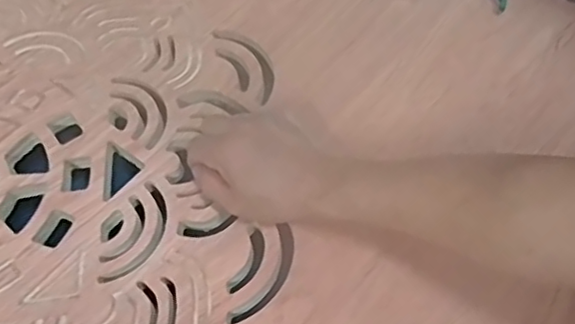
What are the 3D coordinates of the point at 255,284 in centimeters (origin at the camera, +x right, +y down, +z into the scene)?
(-2.5, 9.8, 48.2)

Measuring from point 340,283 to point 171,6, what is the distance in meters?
0.358

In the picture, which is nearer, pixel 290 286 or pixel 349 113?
pixel 290 286

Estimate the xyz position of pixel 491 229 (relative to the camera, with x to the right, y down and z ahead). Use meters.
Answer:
(0.130, 0.043, 0.367)

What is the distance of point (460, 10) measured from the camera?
2.053 feet

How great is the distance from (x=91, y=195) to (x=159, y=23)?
0.679 ft

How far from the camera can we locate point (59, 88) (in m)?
0.603

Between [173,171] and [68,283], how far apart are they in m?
0.125

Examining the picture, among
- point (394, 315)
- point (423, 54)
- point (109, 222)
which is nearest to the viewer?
point (394, 315)

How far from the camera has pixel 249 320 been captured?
0.465 meters

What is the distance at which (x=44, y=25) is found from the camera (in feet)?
2.148

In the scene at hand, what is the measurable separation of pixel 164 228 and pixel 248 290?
93 millimetres

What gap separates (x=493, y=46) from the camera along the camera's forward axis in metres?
0.591

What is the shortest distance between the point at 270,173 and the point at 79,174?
0.197m

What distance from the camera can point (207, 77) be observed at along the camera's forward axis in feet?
1.956

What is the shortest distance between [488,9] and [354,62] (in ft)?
0.520

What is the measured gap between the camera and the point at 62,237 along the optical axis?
20.37 inches

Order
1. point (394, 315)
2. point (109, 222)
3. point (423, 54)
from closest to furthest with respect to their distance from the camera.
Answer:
point (394, 315) → point (109, 222) → point (423, 54)

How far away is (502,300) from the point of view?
45.2 cm

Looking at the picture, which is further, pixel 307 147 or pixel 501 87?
pixel 501 87

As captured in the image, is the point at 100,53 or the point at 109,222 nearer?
the point at 109,222

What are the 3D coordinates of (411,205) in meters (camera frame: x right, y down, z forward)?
(0.086, 0.030, 0.406)

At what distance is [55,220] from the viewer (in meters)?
0.529
